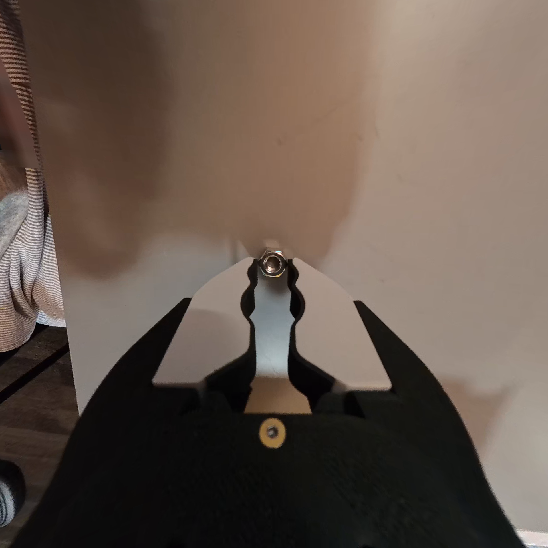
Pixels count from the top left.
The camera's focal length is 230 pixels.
Estimate the camera's range to the surface at x=191, y=423. I need it in millimetres. Reply in plain English. Looking through the camera, the surface at x=191, y=423 is about 52 mm away.
The surface at x=57, y=205 vs the surface at x=224, y=374: is the first one farther from the camera? Return a boolean. True
how far past the surface at x=124, y=84 is the surface at x=7, y=441, depth-wise
I need it in millimetres. Reply in plain English. The additional distance from the camera to the surface at x=7, y=441, beyond the surface at x=124, y=84, is 1178 mm.
